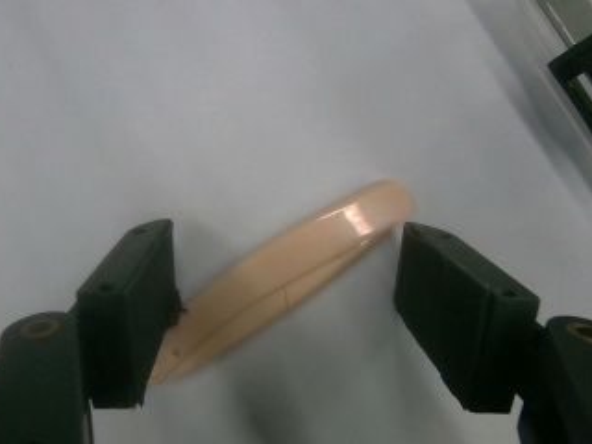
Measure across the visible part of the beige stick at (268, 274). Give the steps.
Actual size ≈ 1.7 cm
Opposite edges: (253, 252), (292, 308)
Size in pixels = √((292 - 253)² + (308 - 252)²) = 68 px
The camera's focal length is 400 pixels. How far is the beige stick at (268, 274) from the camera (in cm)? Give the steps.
Depth = focal length · actual size / size in pixels = 400 · 1.7 / 68 = 10.0 cm
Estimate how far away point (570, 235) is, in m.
0.108
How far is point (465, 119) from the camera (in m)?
0.111
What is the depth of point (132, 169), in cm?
11.0
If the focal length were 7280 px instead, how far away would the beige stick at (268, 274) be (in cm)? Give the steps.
Depth = focal length · actual size / size in pixels = 7280 · 1.7 / 68 = 182.0 cm
